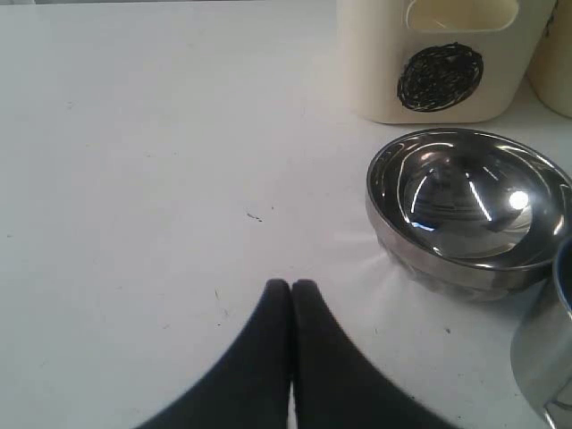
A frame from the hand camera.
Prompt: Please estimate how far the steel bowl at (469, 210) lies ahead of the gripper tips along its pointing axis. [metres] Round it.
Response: 0.14

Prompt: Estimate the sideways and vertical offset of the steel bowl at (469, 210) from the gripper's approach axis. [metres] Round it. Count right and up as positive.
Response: 0.11, -0.03

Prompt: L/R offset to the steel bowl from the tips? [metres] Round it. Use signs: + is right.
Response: 0.11

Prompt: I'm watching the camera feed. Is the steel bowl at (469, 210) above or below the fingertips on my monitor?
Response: above

